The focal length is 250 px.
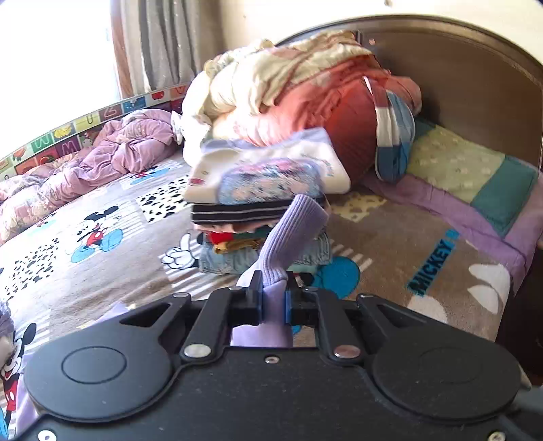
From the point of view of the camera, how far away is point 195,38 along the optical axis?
140.0 cm

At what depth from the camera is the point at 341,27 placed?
0.847m

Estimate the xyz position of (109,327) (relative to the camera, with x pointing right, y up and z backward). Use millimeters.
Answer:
(-53, -36, -64)

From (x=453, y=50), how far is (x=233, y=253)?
0.912m

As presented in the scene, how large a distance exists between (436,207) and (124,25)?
1973 mm

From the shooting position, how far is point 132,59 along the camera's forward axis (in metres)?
1.259

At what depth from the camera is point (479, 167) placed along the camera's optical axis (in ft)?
1.460

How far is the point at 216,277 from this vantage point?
44.4cm

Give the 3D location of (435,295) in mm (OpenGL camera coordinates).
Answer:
(257, -122, -326)

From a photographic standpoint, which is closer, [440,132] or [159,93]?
[440,132]

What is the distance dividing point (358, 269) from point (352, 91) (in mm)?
461

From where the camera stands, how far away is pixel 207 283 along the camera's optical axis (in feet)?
1.414

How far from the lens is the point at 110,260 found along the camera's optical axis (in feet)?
1.717

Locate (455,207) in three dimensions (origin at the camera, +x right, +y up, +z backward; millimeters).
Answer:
(412, 25, -461)

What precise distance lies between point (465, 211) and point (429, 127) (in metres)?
0.324

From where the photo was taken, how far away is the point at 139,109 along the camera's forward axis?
141.0 cm

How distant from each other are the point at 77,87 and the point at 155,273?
1667 millimetres

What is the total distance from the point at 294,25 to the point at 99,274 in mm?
1407

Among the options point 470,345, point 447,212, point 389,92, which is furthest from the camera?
point 389,92

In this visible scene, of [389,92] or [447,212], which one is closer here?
[447,212]

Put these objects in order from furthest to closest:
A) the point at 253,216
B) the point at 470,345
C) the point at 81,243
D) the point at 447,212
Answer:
the point at 81,243 > the point at 447,212 > the point at 253,216 > the point at 470,345

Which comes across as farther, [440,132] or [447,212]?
[440,132]

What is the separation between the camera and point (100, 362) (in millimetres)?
48
